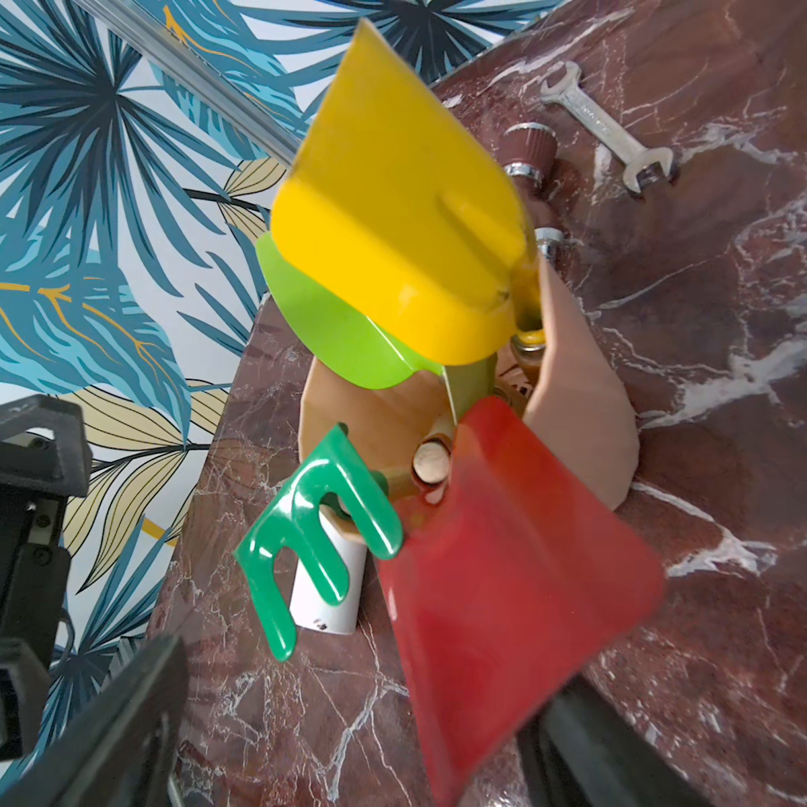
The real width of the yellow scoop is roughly 8.2 cm.
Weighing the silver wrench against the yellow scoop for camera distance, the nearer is the yellow scoop.
